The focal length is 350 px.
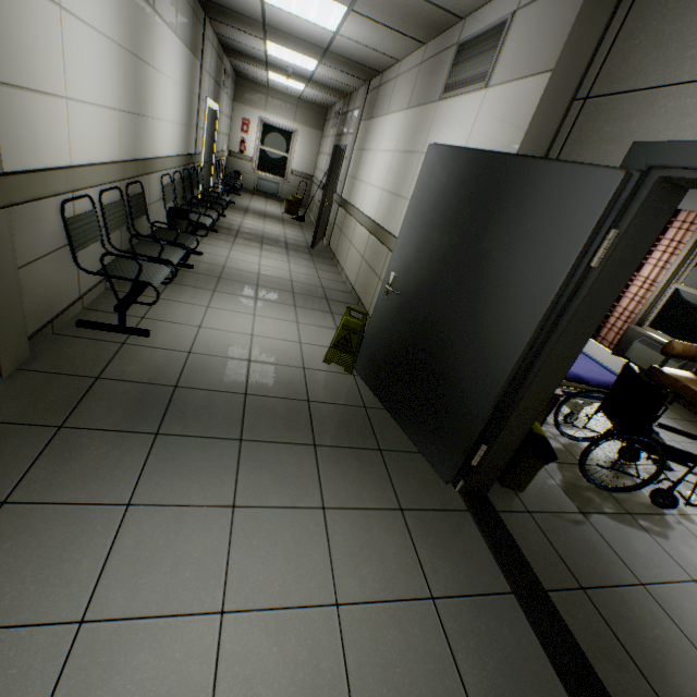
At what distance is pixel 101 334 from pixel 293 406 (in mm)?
1702

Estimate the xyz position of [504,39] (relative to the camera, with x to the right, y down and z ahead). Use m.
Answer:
(1.23, -2.43, 2.74)

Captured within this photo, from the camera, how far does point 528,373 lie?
2.02 metres

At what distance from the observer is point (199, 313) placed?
3.67 m

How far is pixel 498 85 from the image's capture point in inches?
108

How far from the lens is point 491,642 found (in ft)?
5.39

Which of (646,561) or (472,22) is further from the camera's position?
(472,22)

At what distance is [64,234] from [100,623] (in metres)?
2.66

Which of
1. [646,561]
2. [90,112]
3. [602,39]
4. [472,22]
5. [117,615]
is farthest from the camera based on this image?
[472,22]

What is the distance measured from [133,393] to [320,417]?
132 centimetres

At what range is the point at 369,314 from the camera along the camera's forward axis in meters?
4.75

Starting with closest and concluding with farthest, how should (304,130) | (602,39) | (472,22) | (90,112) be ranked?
(602,39) → (90,112) → (472,22) → (304,130)

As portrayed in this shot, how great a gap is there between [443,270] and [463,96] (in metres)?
1.98

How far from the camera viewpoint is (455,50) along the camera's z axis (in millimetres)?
3494

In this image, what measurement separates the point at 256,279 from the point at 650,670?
16.6 feet

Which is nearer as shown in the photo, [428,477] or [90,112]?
[428,477]

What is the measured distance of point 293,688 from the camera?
1304 mm

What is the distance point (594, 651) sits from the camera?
68.3 inches

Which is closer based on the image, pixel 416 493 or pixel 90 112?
pixel 416 493

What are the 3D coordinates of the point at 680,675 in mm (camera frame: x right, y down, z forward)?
(1665, 1643, 1750)

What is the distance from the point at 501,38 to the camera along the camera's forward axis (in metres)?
2.77

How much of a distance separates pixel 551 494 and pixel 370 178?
508 centimetres

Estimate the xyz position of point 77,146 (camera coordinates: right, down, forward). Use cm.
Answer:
(-207, -155, 267)
